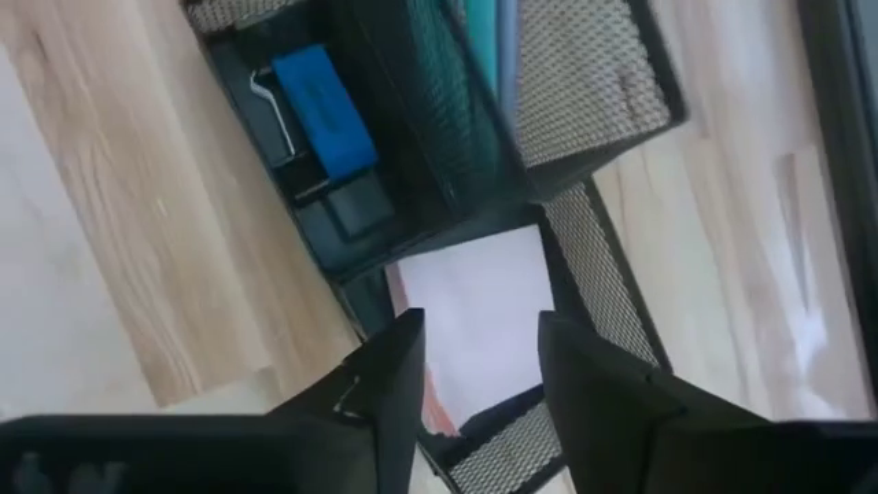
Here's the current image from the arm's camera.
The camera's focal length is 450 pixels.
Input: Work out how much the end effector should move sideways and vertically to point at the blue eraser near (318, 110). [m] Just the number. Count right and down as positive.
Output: -0.057, -0.046
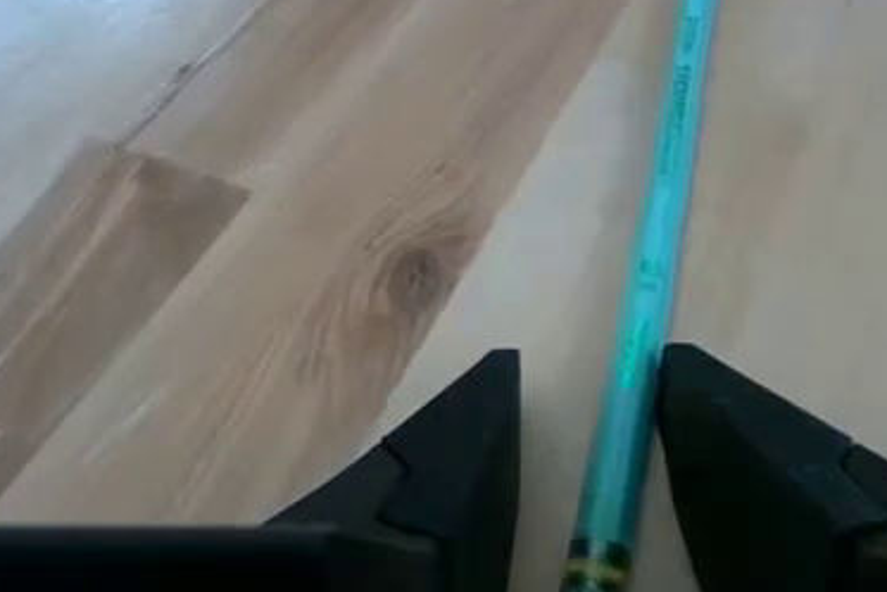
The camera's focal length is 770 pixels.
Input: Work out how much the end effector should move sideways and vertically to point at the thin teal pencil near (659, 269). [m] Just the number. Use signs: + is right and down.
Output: 0.010, -0.014
